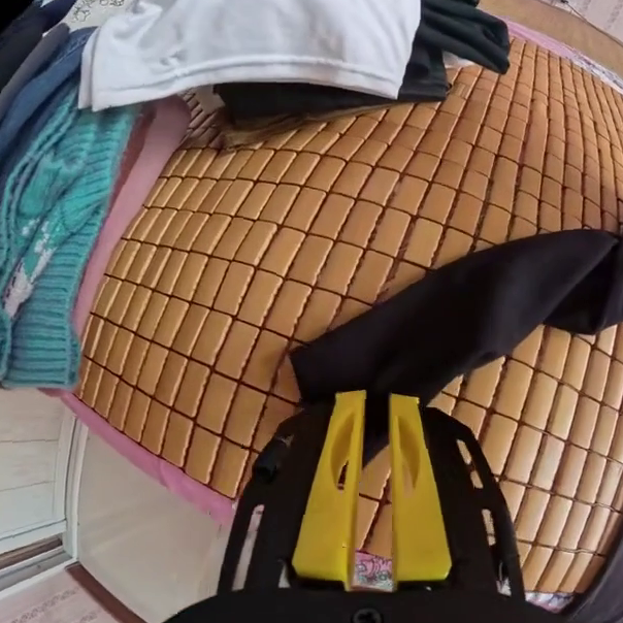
The point at 538,552 sits 11.3 cm from the camera.
The point at 601,248 sits 16.7 cm from the camera.
The point at 547,254 sits 17.7 cm from the camera.
The point at 613,367 sits 14.7 cm from the camera.
The point at 505,458 sits 14.6 cm from the camera.
The point at 492,241 sits 19.9 cm from the camera.
